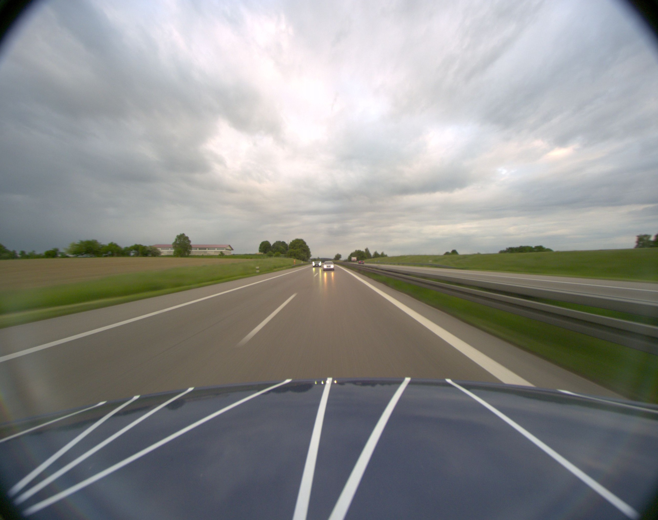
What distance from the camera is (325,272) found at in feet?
100

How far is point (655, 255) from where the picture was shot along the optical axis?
19951 mm

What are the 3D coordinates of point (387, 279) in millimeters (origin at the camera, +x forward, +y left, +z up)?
(15441, -3787, -1164)

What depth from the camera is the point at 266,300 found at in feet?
32.5

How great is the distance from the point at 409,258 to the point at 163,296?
71.1 metres

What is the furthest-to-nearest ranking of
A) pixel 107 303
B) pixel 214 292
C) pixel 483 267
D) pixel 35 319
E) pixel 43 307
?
pixel 483 267
pixel 214 292
pixel 107 303
pixel 43 307
pixel 35 319

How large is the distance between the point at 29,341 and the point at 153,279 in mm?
11462

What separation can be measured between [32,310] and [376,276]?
17.8 meters

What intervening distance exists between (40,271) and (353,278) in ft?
211

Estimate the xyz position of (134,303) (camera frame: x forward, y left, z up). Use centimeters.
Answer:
(1006, 853, -177)

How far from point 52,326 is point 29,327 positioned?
520mm

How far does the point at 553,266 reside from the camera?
2370 cm

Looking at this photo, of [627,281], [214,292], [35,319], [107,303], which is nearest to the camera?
[35,319]

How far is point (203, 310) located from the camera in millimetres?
8343

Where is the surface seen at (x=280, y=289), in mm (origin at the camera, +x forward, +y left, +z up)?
(13601, 2904, -1581)

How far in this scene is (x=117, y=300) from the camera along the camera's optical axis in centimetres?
1172

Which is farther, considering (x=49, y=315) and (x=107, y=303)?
(x=107, y=303)

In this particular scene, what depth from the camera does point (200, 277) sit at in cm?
2060

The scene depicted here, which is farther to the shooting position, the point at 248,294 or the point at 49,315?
the point at 248,294

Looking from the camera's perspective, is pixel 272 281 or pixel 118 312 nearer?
pixel 118 312

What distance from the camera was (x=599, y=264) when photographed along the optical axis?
837 inches

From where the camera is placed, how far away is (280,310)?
25.8 ft

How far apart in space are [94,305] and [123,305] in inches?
33.8
